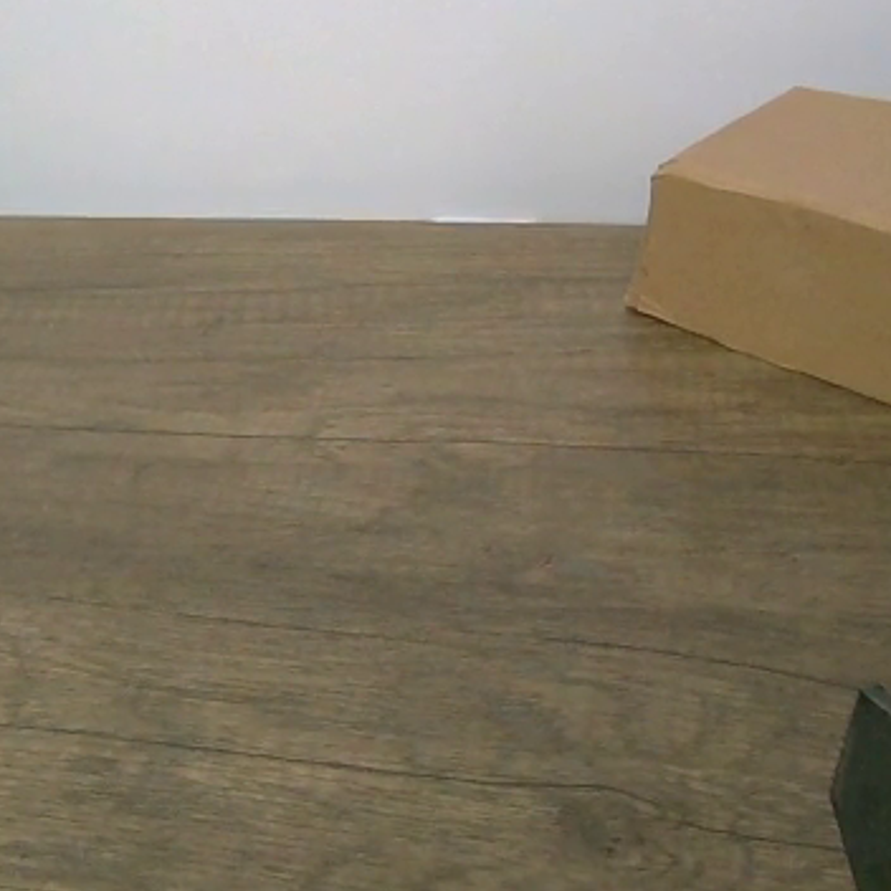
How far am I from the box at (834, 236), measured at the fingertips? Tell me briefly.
The gap between the jaw tips and the box at (834, 236) is about 274 millimeters.
